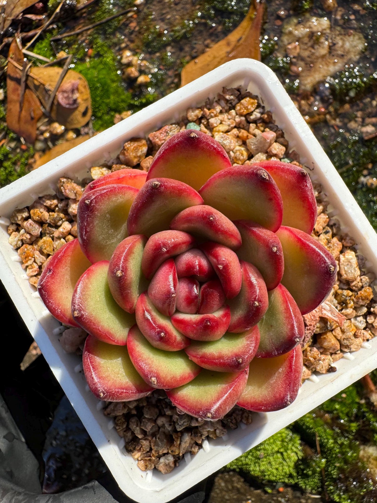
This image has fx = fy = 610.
camera proximity the plump succulent leaf located at x=63, y=280 vs the fallen leaf located at x=14, y=100: the plump succulent leaf
the echeveria rosette real width: 2.7 inches
camera-nearest of the thin stick located at x=92, y=25 and the echeveria rosette: the echeveria rosette
the fallen leaf located at x=14, y=100 long side: 1.5 inches
the thin stick located at x=92, y=25 tip-to-tip length: 1.3 inches
